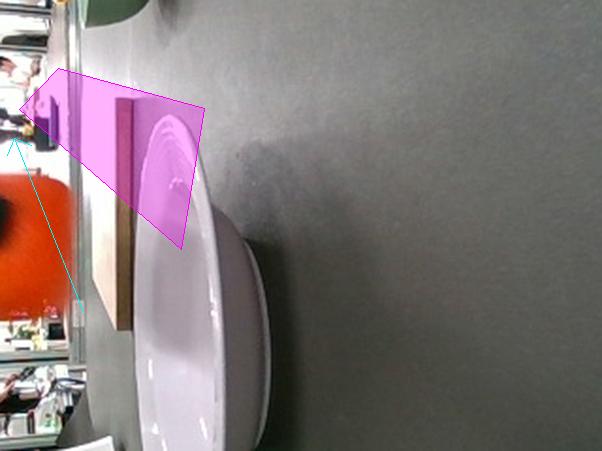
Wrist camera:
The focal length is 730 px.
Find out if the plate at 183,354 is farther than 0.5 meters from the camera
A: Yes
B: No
B: No
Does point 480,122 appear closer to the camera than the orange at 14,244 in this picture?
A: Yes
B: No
A: Yes
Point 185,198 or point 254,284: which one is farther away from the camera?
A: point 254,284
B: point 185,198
B: point 185,198
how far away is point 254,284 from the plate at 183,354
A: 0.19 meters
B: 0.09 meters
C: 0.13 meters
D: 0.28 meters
C: 0.13 meters
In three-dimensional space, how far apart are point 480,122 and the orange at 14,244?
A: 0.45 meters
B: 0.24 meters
B: 0.24 meters
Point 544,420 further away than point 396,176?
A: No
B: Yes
A: No
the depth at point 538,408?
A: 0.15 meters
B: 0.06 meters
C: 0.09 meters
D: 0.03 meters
A: 0.15 meters
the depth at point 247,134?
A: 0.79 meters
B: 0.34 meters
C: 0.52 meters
B: 0.34 meters
